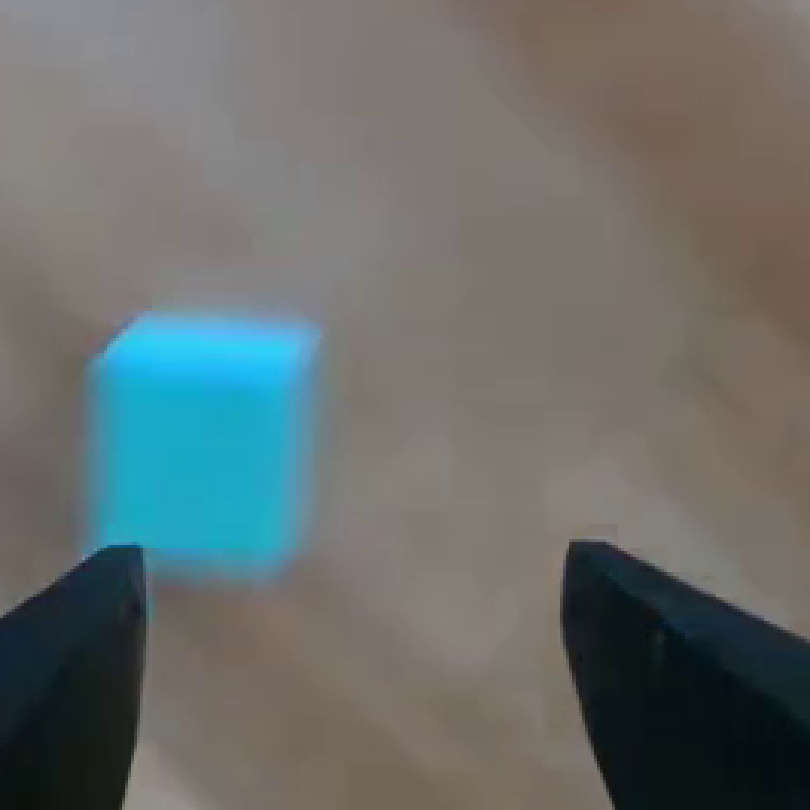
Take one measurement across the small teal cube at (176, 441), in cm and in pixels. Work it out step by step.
Actual size ≈ 3.2 cm
Opposite edges: (90, 434), (306, 452)
Size in the image = √((306 − 90)² + (452 − 434)²) = 217 px
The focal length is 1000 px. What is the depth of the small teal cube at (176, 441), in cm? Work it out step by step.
Distance from the camera = focal length × actual size / size in the image = 1000 × 3.2 / 217 = 14.7 cm
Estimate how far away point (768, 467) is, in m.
0.172
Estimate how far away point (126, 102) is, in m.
0.161
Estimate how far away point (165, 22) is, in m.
0.158
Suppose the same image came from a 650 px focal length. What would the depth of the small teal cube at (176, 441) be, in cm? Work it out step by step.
Distance from the camera = focal length × actual size / size in the image = 650 × 3.2 / 217 = 9.6 cm
